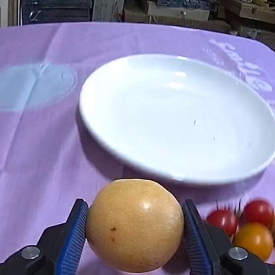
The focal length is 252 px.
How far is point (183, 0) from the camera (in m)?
1.20
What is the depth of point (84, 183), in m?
0.24
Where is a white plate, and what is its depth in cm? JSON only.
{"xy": [176, 75], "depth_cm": 39.5}
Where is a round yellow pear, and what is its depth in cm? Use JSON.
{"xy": [134, 225], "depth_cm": 9.6}
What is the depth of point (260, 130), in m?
0.31
